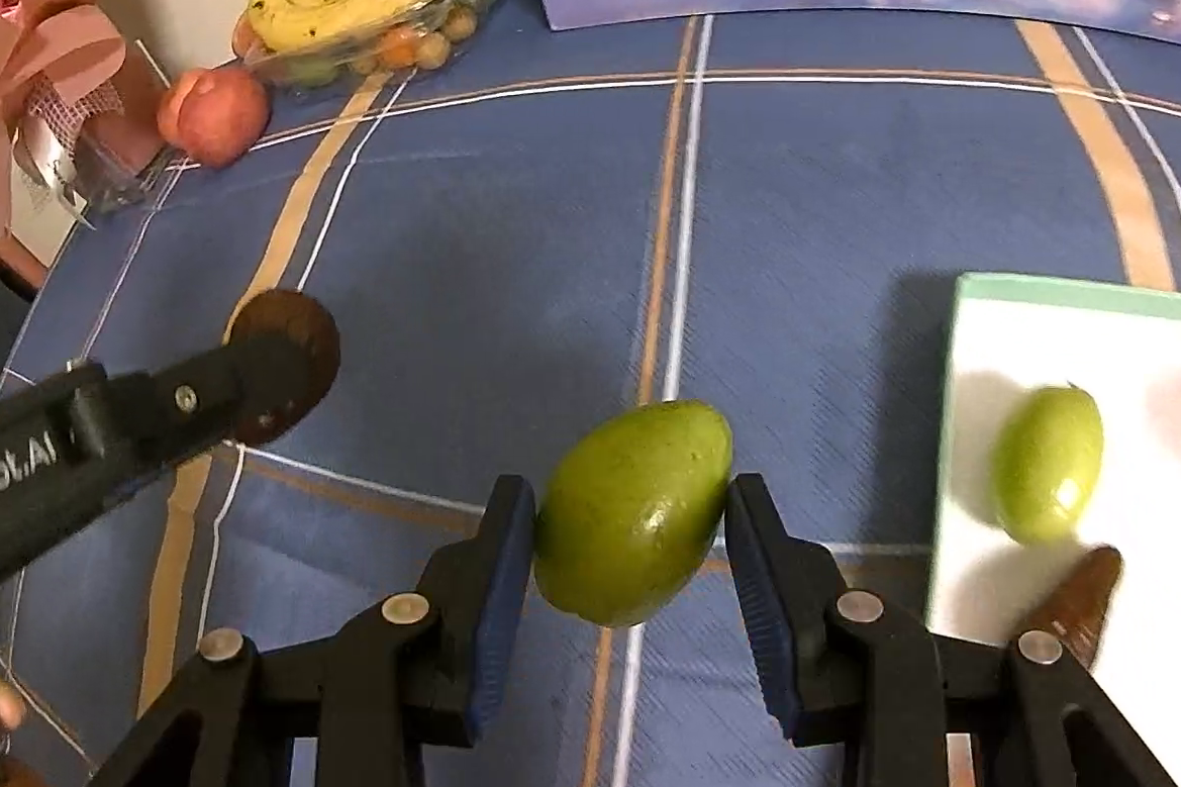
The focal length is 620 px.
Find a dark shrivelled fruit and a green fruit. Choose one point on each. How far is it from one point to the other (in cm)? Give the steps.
Dark shrivelled fruit: at (1072, 611), depth ≈ 12.7 cm
Green fruit: at (628, 515), depth ≈ 11.0 cm
Offset in the image plane ≈ 13.3 cm
Depth offset = 12.7 - 11.0 = 1.7 cm
Total distance = √(offset in the image plane² + depth offset²) = √(13.3² + 1.7²) = 13.4 cm
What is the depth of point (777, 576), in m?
0.087
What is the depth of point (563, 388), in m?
0.232
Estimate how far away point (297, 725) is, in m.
0.063
